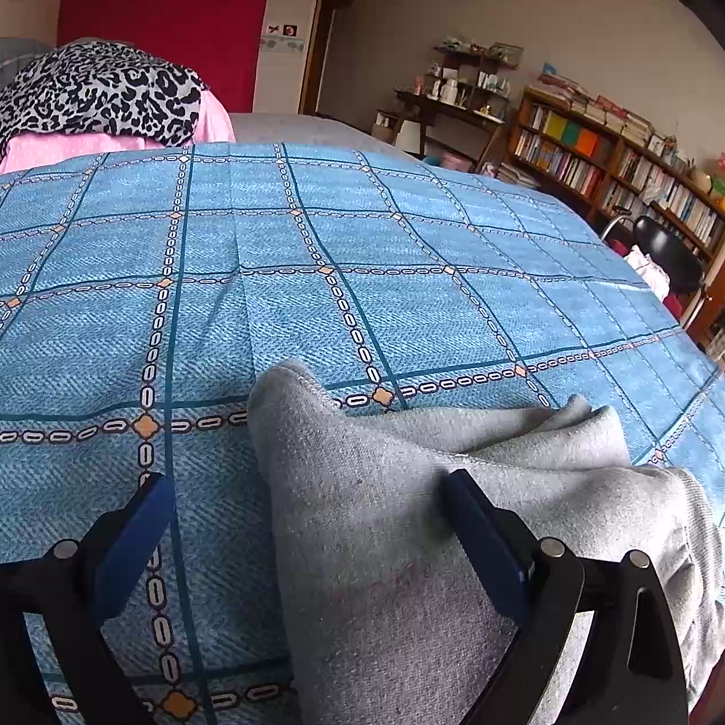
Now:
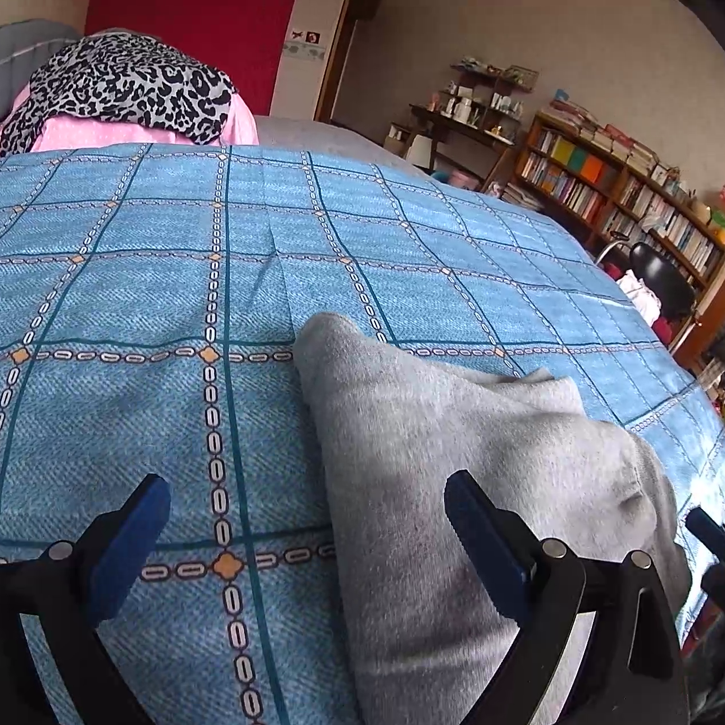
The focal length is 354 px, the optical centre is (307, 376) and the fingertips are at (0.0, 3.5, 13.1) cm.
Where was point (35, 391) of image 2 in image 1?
out of view
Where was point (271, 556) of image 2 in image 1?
[230, 695]
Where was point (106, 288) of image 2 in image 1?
[34, 341]
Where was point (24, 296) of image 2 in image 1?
out of view
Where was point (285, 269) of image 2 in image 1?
[249, 291]
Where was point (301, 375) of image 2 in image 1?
[258, 457]
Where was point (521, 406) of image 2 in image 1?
[562, 478]
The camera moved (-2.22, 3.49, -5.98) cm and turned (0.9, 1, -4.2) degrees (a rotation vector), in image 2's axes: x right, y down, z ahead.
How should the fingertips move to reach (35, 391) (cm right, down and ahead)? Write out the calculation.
In image 1: out of view, so can't triangulate
Depth ≈ 16.3 cm
Right of the camera ≈ -15.9 cm
Down from the camera ≈ 0.9 cm
Offset = (right, down, depth) - fingertips = (-15.9, 0.9, 16.3) - (0.0, 3.5, 13.1) = (-15.9, -2.6, 3.2) cm
Between the fingers? no
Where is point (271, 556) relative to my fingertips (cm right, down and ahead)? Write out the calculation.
In image 1: (230, 695)
Lens distortion: too large to triangulate
Depth ≈ 14.6 cm
Right of the camera ≈ -1.6 cm
Down from the camera ≈ 8.2 cm
Offset = (right, down, depth) - fingertips = (-1.6, 8.2, 14.6) - (0.0, 3.5, 13.1) = (-1.6, 4.7, 1.5) cm
Between the fingers? no
